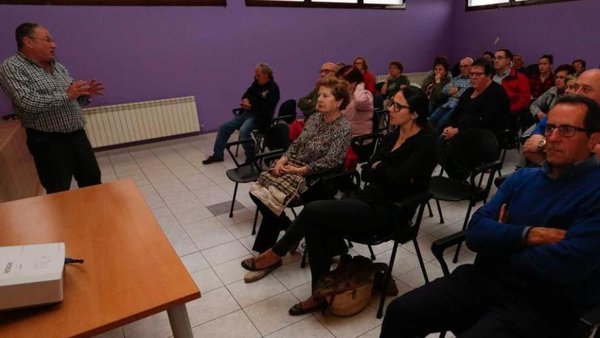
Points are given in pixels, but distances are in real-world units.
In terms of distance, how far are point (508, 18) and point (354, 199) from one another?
6.73 metres

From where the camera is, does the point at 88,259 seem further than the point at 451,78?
No

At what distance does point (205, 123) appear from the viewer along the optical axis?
5.86 m

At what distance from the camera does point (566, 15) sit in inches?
235

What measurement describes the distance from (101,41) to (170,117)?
4.38 feet

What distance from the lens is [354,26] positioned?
6676 mm

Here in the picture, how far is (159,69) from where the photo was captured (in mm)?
5297

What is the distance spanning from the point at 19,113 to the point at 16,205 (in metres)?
0.92

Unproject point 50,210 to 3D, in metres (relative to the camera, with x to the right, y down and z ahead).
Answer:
(-1.23, 0.20, 1.76)

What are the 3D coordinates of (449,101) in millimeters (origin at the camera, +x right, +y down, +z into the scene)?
(1842, -831, 4387)

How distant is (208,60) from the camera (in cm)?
561

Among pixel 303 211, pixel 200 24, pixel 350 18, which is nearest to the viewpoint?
pixel 303 211

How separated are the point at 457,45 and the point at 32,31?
25.7 feet

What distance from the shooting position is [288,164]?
264cm

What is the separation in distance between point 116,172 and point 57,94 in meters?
2.40

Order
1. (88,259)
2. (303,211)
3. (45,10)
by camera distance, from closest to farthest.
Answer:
(88,259)
(303,211)
(45,10)

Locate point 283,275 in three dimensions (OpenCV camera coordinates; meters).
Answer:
(-0.11, 0.70, 2.36)

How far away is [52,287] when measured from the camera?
41.1 inches

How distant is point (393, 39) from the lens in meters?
7.18

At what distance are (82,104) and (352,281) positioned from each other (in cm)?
229

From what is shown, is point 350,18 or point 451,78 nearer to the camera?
point 451,78

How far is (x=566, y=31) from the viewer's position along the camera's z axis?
6.03 meters
